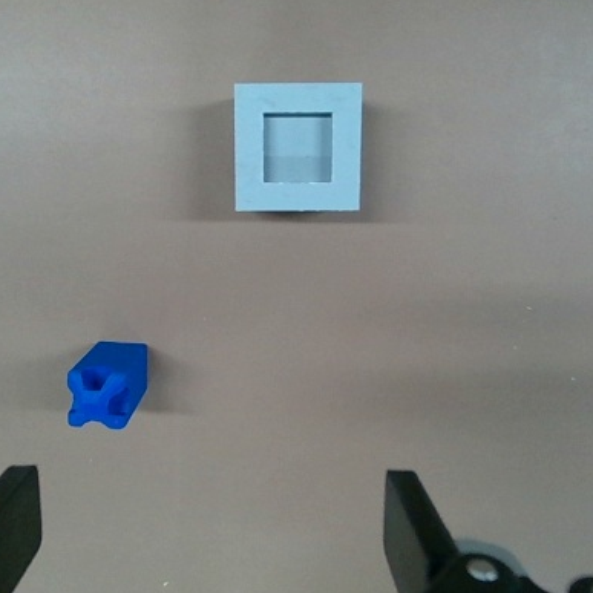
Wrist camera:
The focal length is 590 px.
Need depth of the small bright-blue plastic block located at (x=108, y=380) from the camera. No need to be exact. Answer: 454 millimeters
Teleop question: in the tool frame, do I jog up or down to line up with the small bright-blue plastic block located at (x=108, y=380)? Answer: down
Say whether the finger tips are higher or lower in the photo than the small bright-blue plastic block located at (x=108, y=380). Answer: lower
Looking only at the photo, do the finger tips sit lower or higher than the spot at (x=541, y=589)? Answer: higher
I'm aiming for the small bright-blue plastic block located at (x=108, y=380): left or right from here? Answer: left
